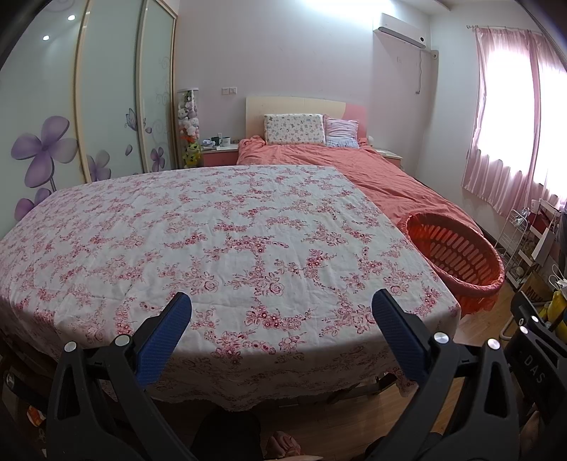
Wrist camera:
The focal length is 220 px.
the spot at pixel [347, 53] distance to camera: 1951 mm
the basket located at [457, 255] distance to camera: 442 mm
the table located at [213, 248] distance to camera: 300 mm
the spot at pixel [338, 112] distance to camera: 2299 mm
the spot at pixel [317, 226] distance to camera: 362 mm
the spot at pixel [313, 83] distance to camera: 2153 mm
